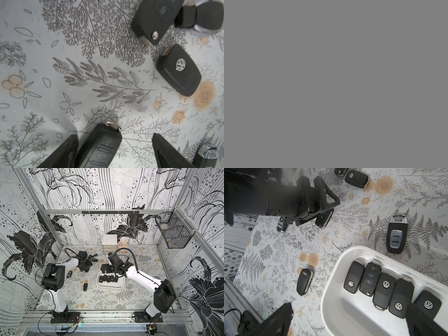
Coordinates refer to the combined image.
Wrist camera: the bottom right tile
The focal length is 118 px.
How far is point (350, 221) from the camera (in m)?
0.314
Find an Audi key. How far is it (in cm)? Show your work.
Pixel: (304, 282)
Edges: (299, 294), (308, 269)
Size in the image = √((308 - 299)² + (294 - 269)²) = 27 px
Actual size ≈ 7.0 cm
Depth = focal length · actual size / size in the image = 118 · 7.0 / 27 = 30.6 cm
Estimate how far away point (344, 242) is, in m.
0.311
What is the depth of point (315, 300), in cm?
31.6
